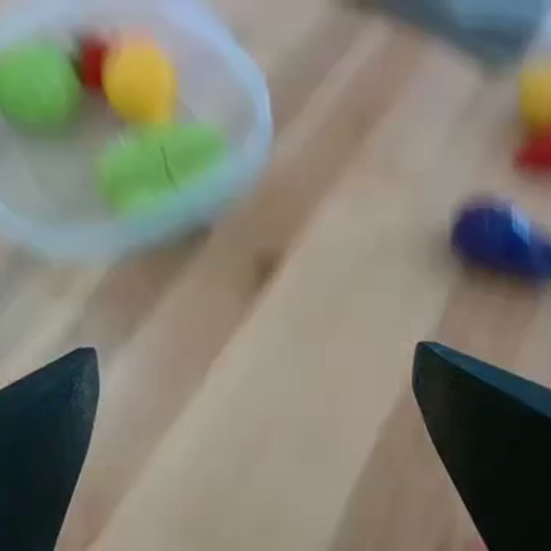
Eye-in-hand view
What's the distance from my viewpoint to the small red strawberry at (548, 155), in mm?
about 305 millimeters
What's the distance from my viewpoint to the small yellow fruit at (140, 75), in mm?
about 261 millimeters
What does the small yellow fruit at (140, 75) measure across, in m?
about 0.038 meters
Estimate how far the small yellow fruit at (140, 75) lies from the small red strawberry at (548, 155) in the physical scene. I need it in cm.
about 25.3 centimeters
